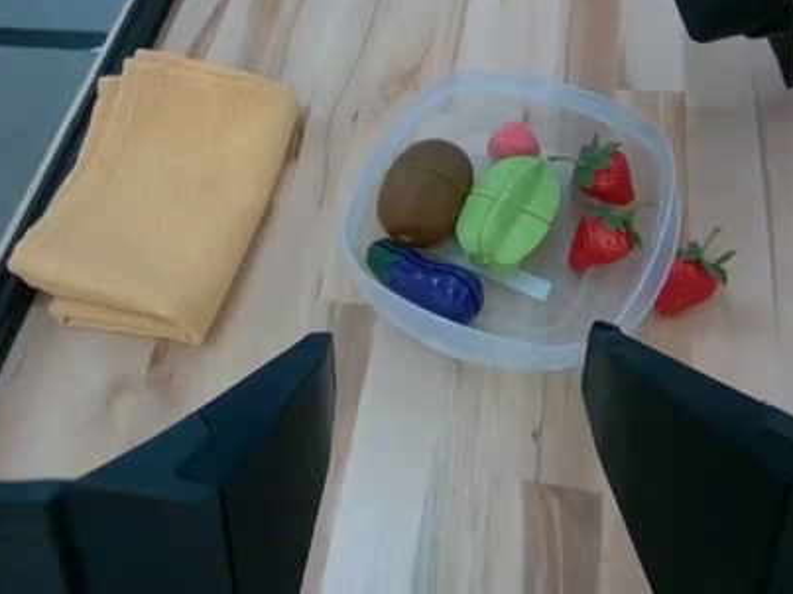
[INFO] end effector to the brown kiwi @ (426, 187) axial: 24.5 cm
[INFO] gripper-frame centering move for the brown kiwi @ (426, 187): 0.5 cm to the right; 3.4 cm down
